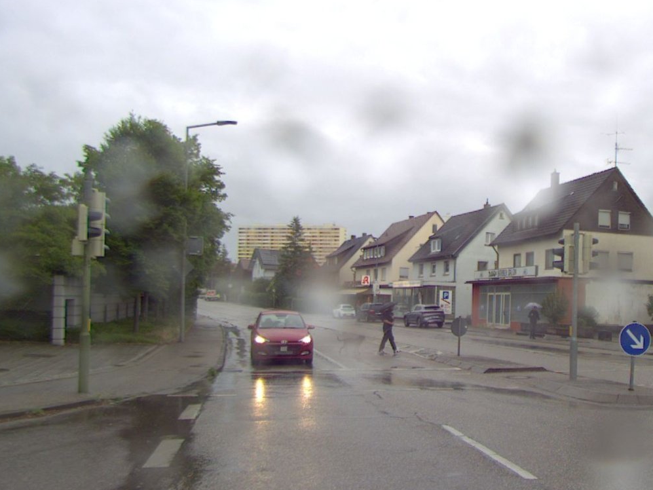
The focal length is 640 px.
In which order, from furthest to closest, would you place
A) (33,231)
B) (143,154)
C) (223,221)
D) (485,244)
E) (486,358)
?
(485,244)
(223,221)
(143,154)
(33,231)
(486,358)

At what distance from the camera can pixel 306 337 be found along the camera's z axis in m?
18.5

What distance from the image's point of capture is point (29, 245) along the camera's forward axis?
20.2 metres

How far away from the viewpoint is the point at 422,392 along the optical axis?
435 inches

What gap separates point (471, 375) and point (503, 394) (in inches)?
119

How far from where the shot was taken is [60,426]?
20988mm

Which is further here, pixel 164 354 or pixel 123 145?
pixel 123 145

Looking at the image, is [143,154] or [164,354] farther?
[143,154]

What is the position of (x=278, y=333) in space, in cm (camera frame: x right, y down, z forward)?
(-128, 240, 1822)

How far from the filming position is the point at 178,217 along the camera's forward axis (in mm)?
25189

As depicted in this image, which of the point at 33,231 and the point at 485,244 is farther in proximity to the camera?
the point at 485,244

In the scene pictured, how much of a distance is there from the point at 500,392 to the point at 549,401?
50.4 inches

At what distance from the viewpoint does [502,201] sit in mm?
58399

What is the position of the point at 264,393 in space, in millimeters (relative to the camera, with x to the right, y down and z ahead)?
(-1676, 3976, 18146)

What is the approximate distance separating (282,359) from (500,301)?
29.1 m

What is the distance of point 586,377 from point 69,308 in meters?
18.1

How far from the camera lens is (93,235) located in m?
11.8

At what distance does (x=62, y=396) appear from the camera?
403 inches

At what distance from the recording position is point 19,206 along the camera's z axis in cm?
2079

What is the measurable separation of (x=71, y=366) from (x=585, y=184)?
3653cm

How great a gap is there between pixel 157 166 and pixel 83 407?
16.0 metres

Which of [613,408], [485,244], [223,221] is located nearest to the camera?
[613,408]

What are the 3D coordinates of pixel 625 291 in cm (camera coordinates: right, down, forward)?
(1845, 265, 3767)
